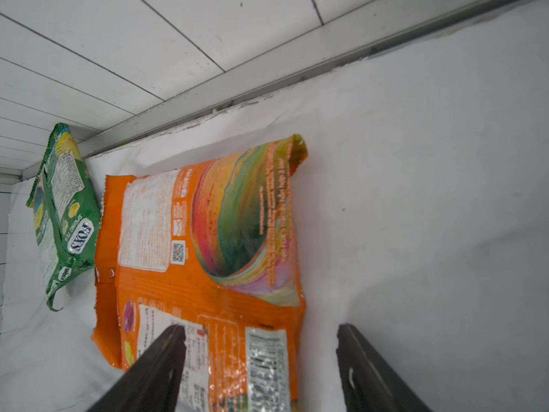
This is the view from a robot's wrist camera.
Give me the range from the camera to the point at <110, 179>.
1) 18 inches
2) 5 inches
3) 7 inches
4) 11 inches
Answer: 3
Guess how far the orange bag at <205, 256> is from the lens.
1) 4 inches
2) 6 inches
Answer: 1
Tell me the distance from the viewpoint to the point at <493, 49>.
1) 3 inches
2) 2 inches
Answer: 1
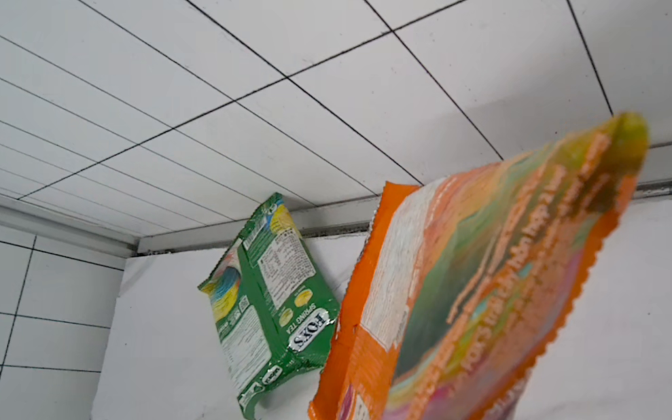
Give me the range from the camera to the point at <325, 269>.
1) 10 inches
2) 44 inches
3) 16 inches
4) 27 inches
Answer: 3
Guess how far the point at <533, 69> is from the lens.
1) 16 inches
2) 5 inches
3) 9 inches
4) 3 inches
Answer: 3
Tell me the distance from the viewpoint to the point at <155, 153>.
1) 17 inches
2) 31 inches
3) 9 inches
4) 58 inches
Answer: 1
